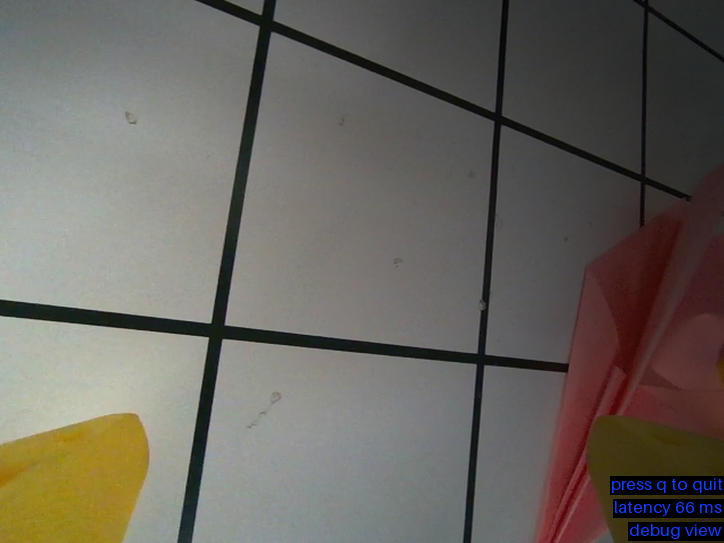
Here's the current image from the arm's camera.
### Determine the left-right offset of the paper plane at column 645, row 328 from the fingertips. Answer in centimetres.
right: 14.0 cm

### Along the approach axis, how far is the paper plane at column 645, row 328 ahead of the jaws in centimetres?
11.7 cm

